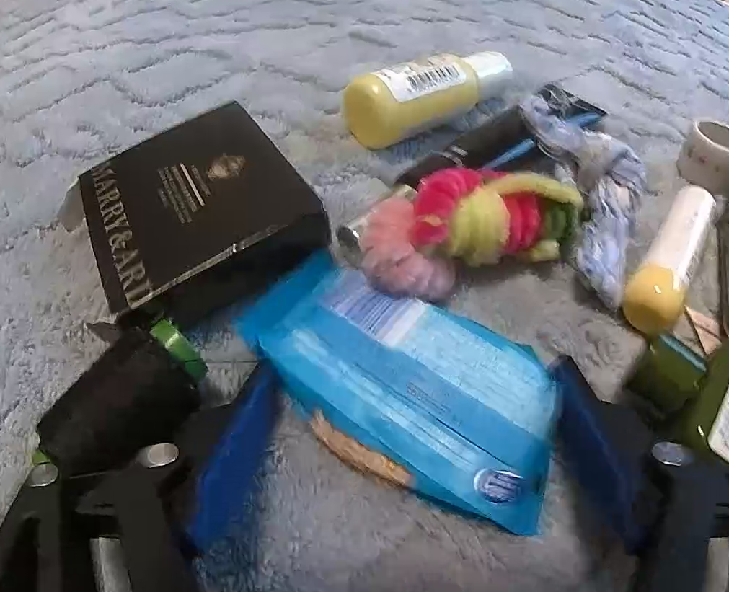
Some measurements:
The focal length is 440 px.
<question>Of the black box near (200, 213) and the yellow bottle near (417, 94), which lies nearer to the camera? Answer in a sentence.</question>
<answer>The black box is nearer.</answer>
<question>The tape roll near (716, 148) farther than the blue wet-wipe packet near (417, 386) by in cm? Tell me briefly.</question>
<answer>Looks like 3.5 centimetres.</answer>
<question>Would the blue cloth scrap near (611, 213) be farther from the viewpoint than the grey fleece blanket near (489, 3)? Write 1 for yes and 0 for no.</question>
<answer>0</answer>
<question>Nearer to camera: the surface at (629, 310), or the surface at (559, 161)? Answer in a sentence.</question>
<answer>The surface at (629, 310) is the nearer one.</answer>
